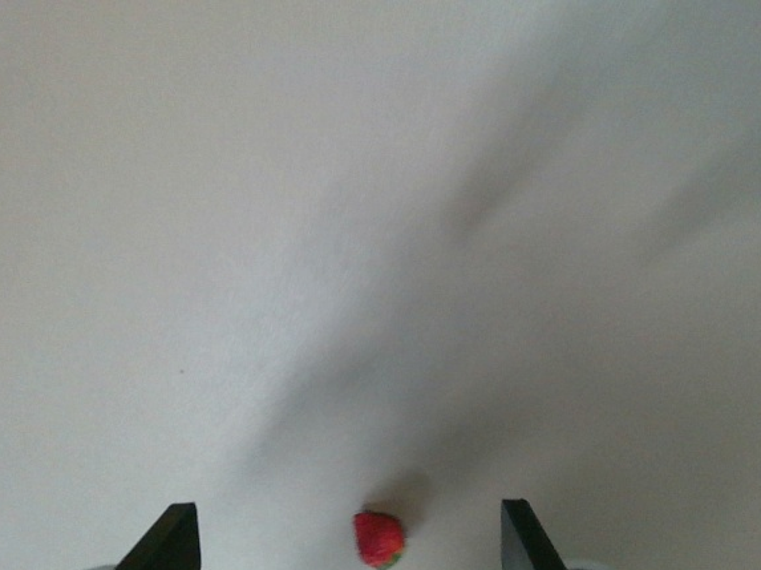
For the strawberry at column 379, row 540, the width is 3.3cm.
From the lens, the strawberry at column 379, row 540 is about 32.8cm away.
